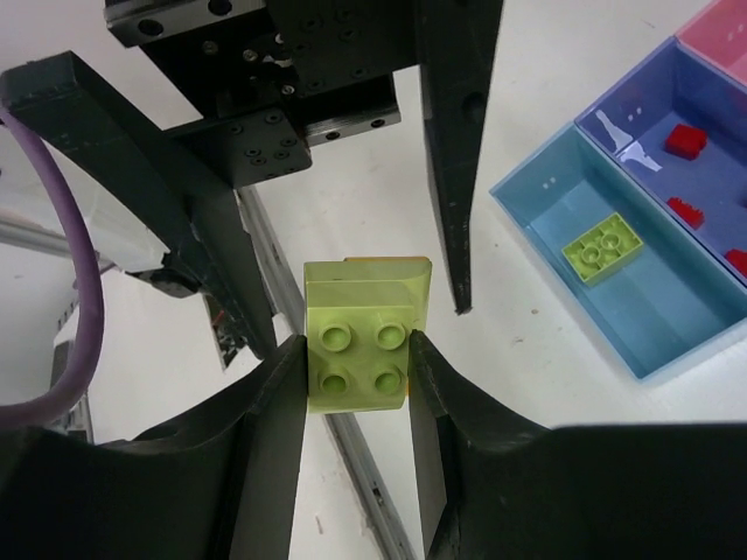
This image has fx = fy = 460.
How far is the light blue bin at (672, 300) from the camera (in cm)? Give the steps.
Actual span ≈ 16.8 cm
Edge pixels: (543, 147), (706, 353)
Apparent span = √((706 - 543)² + (353 - 147)²) = 263 px
Distance = focal length · actual span / apparent span = 460 · 16.8 / 263 = 29.4 cm
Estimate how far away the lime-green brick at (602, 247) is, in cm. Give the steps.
Actual span ≈ 3.5 cm
Edge pixels: (590, 230), (618, 269)
Apparent span = √((618 - 590)² + (269 - 230)²) = 48 px
Distance = focal length · actual span / apparent span = 460 · 3.5 / 48 = 33.5 cm
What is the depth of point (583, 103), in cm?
39.3
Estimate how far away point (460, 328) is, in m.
0.417
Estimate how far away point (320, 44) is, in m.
0.136
